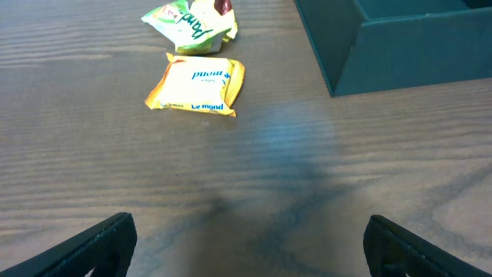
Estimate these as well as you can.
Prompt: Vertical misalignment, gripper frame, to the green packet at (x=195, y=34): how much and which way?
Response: Up by 0.057 metres

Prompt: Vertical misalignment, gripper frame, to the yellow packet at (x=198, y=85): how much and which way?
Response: Up by 0.018 metres

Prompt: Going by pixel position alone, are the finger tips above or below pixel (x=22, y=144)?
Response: Below

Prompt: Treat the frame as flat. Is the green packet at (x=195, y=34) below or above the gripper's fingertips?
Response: Above

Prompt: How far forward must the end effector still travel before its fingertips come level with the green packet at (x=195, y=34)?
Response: 0.185 metres

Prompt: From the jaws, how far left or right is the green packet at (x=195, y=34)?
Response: Left by 0.049 metres

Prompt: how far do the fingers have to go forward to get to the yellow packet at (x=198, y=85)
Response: 0.144 metres

